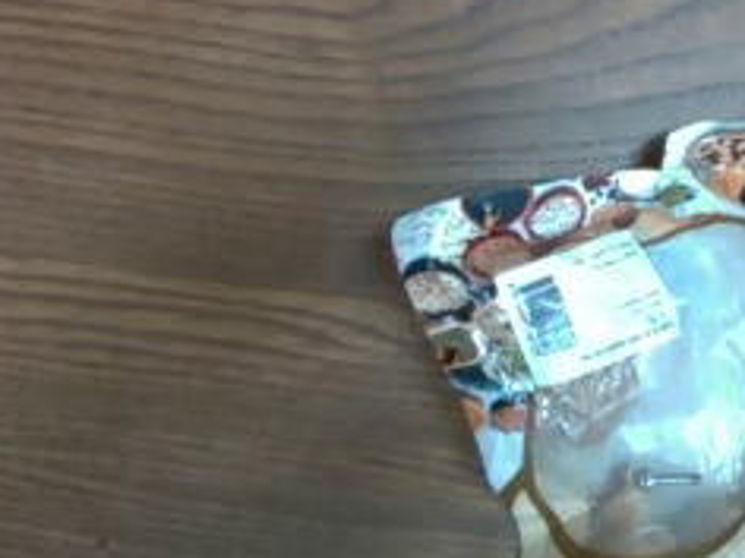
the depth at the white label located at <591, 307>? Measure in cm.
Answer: The depth is 31.7 centimeters.
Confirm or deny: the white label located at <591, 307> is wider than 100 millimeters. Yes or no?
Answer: No.
